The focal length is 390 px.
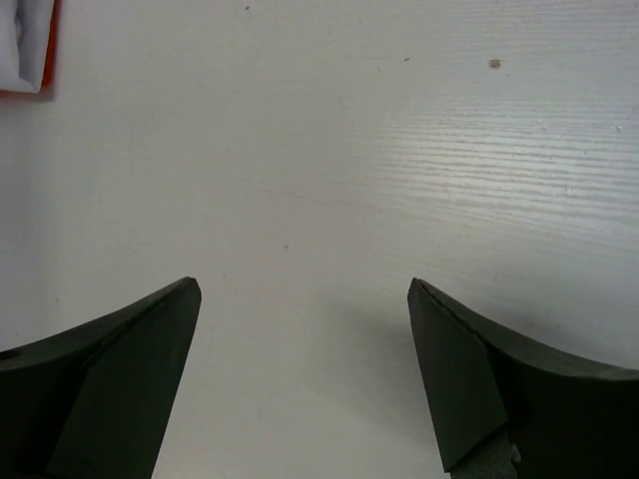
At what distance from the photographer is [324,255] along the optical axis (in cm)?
29.0

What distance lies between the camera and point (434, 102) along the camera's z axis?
0.246 metres

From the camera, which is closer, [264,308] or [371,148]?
[371,148]

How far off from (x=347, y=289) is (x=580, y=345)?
14.3 centimetres

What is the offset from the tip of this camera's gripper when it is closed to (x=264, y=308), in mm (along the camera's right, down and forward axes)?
(-39, 35, 171)

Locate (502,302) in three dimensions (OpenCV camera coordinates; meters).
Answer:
(0.108, 0.034, 0.231)

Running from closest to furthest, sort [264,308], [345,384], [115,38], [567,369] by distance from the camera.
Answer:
[567,369] < [345,384] < [264,308] < [115,38]

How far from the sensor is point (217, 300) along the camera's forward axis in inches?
13.63

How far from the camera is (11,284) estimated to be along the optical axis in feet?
1.795

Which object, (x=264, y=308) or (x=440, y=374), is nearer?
(x=440, y=374)

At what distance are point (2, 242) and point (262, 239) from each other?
1.559ft

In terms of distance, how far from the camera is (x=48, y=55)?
1.563ft

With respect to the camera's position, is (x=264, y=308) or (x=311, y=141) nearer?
(x=311, y=141)

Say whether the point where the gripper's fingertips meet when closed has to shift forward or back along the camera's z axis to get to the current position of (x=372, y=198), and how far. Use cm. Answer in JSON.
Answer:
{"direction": "forward", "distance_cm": 12.1}

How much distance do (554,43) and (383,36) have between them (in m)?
0.103

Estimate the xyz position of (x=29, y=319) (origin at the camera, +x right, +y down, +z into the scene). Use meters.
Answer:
(-0.393, 0.101, 0.523)

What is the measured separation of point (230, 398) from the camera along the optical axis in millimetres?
343

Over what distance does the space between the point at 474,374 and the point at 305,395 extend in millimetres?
236

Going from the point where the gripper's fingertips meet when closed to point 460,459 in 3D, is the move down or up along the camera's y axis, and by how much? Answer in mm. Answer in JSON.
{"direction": "down", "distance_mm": 37}

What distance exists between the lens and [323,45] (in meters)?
0.285

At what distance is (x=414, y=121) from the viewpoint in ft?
0.832

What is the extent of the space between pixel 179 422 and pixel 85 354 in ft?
1.134

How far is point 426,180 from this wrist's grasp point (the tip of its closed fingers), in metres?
0.139

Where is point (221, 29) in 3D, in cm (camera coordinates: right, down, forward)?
(-8.5, -18.6, 33.4)

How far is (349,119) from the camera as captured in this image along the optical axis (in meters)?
0.276

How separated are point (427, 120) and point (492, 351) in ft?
0.653

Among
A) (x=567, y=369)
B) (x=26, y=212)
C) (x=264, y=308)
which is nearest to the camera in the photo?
(x=567, y=369)
